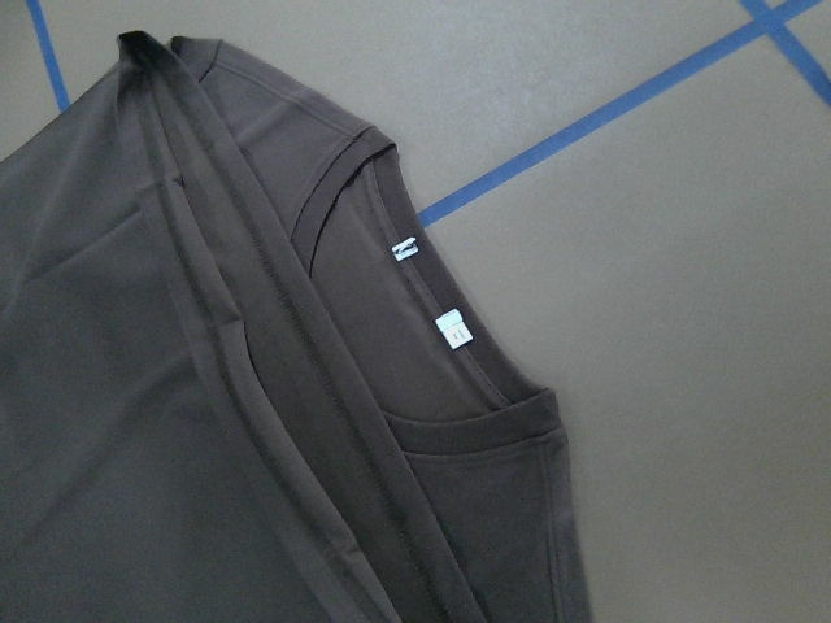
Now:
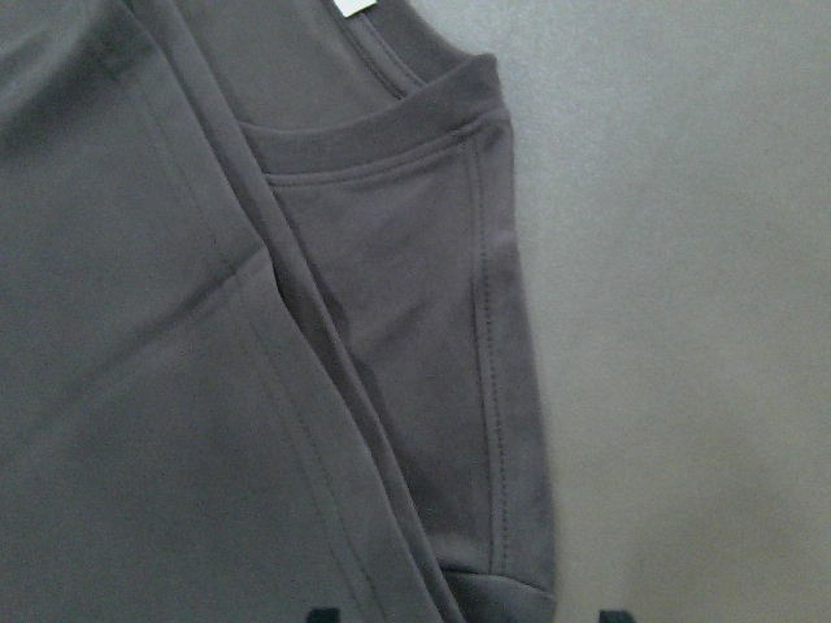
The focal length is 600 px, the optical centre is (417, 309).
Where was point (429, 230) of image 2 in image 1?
[516, 503]
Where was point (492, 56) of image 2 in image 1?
[553, 390]
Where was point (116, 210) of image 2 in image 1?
[300, 469]
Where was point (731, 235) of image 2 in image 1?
[706, 522]
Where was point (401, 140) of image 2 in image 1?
[495, 439]
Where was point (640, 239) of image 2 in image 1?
[651, 520]
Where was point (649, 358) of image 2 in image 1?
[658, 599]
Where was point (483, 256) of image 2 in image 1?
[553, 525]
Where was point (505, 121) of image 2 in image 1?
[563, 436]
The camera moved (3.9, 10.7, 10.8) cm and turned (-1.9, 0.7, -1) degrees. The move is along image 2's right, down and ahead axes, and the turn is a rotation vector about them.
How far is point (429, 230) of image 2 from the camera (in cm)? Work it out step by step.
In image 1: (516, 503)
Lens distortion: small
With the camera's turn undone = (516, 503) rotated by (1.9, -0.7, 1) degrees = (504, 483)
Parallax in y = 483 - 230 = 253 px
Pixels from centre = 483 - 309 = 174 px
Depth = (focal length × move down - pixels from centre × move ahead) / parallax = (600 × 10.7 - 174 × 10.8) / 253 = (6420 - 1879.2) / 253 = 4540.8 / 253 = 17.9 cm
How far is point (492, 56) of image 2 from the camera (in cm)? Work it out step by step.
In image 1: (553, 390)
Lens distortion: small
With the camera's turn undone = (553, 390) rotated by (1.9, -0.7, 1) degrees = (544, 372)
Parallax in y = 372 - 56 = 316 px
Pixels from centre = 372 - 309 = 63 px
Depth = (focal length × move down - pixels from centre × move ahead) / parallax = (600 × 10.7 - 63 × 10.8) / 316 = (6420 - 680.4) / 316 = 5739.6 / 316 = 18.2 cm
